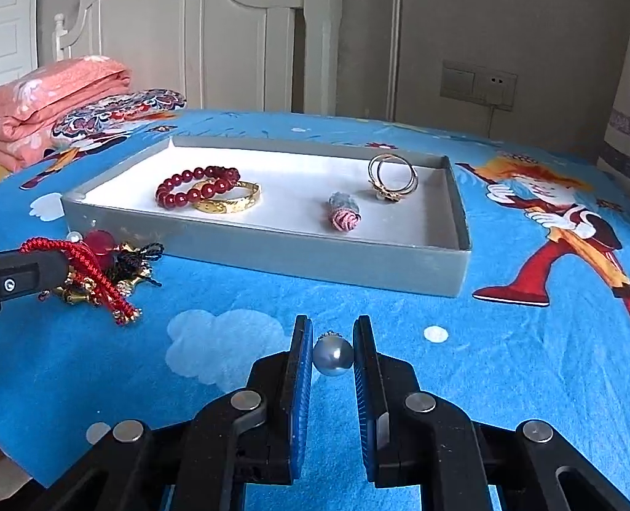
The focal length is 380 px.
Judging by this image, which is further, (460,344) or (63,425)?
(460,344)

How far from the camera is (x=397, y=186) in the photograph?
33.6 centimetres

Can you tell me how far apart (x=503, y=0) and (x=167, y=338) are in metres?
0.892

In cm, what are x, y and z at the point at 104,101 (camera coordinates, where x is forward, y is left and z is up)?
(88.5, 59.7, 42.2)

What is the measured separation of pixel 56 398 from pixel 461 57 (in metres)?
0.913

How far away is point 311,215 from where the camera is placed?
29.2 cm

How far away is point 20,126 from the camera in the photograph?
2.849 ft

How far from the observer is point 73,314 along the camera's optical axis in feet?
0.627

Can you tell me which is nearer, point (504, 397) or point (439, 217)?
point (504, 397)

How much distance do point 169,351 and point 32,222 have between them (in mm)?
238

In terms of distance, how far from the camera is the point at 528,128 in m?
0.736

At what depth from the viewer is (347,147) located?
34.9cm

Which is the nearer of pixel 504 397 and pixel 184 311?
pixel 504 397

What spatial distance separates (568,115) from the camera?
26.46 inches

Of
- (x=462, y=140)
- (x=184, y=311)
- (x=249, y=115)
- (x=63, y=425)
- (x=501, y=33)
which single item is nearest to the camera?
(x=63, y=425)

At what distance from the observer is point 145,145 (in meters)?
0.467

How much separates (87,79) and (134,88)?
0.208 metres

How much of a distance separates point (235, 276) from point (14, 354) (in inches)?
5.76

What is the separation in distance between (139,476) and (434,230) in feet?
0.843

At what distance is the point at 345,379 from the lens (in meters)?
0.164

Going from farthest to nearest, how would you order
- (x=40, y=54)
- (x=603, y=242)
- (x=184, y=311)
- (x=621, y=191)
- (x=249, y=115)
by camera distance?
(x=40, y=54) > (x=249, y=115) > (x=621, y=191) > (x=603, y=242) > (x=184, y=311)

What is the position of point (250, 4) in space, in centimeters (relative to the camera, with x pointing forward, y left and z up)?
(85.7, 18.4, 67.7)

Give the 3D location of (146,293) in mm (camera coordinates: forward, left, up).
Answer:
(212, 101, -24)
